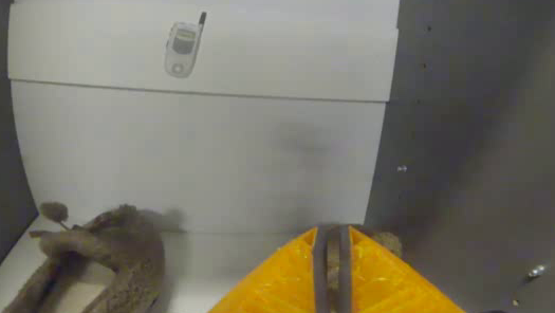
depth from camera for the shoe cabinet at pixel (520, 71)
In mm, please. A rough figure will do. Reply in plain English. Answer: Somewhere near 137 mm.
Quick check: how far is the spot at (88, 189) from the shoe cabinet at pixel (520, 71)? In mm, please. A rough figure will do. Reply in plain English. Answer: Just about 352 mm.
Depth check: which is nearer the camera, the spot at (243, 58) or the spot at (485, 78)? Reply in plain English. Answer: The spot at (485, 78).
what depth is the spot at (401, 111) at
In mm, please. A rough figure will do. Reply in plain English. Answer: 276 mm or so.
